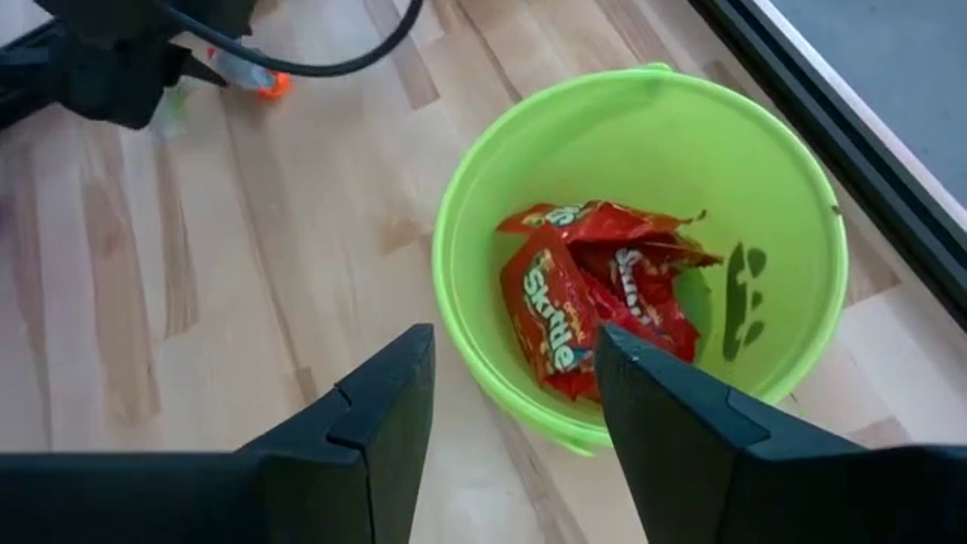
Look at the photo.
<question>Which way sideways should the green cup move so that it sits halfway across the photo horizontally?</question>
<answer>Left</answer>
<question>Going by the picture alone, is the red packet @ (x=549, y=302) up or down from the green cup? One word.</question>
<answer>Down</answer>
